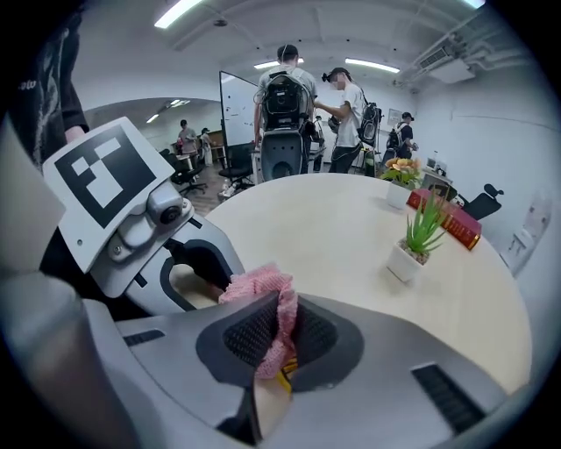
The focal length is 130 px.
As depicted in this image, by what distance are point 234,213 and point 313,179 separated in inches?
14.34

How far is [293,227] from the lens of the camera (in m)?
0.27

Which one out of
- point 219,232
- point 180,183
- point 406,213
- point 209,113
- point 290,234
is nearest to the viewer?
point 219,232

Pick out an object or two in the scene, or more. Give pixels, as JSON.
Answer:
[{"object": "pink cloth", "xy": [279, 315]}]

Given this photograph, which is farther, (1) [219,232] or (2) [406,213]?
(2) [406,213]

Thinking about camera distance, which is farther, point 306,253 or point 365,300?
point 306,253

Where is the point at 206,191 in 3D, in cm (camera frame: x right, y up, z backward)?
(-154.4, 71.4, -239.1)

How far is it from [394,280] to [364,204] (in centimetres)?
24.9

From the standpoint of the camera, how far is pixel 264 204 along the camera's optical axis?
35.1cm

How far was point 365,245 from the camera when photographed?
217 mm

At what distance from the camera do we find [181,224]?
104 millimetres

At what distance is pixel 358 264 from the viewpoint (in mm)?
186

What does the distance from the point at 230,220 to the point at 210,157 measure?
189.64 inches

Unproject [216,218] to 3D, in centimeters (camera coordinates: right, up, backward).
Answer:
(-16.4, 2.1, -30.1)

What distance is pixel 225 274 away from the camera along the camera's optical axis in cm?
12.7

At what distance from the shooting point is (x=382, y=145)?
9.842 ft

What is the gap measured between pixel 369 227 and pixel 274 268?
0.786ft

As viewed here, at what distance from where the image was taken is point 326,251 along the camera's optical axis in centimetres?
21.2
